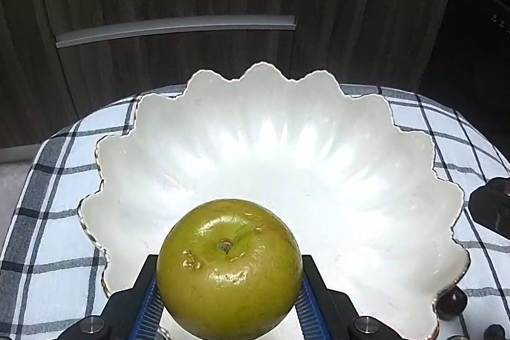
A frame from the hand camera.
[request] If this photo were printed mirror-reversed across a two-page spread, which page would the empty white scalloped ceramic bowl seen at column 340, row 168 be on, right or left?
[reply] left
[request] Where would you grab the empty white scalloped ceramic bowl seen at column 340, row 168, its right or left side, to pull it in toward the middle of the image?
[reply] left
